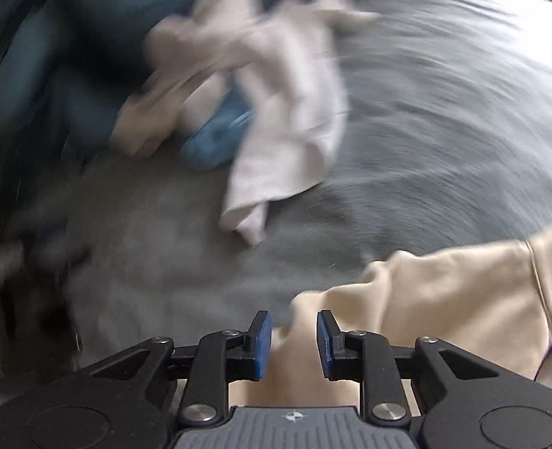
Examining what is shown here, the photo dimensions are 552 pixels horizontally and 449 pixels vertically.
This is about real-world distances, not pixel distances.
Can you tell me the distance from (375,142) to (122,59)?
0.435 metres

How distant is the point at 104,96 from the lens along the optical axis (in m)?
0.479

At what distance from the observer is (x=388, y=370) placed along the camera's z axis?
7.1 cm

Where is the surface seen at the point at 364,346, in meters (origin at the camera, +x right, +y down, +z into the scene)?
(0.025, 0.035, 0.087)

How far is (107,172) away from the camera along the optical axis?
45.3 cm

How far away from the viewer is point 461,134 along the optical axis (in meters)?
0.325

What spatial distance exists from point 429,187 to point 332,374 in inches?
10.52

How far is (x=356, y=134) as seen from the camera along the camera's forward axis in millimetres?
369

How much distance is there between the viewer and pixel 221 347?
8.6 centimetres

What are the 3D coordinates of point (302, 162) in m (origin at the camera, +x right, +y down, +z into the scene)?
(0.029, -0.068, 0.355)

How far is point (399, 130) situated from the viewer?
35.4cm

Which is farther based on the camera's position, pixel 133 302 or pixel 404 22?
pixel 404 22

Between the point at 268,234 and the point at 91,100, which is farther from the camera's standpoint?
the point at 91,100

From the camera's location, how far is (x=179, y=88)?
398 mm

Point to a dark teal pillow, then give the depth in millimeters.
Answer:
(80,30), 411 millimeters

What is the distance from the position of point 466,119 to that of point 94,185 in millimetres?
530

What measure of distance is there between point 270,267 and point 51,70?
1.687 feet

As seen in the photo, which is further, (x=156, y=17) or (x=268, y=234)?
(x=156, y=17)
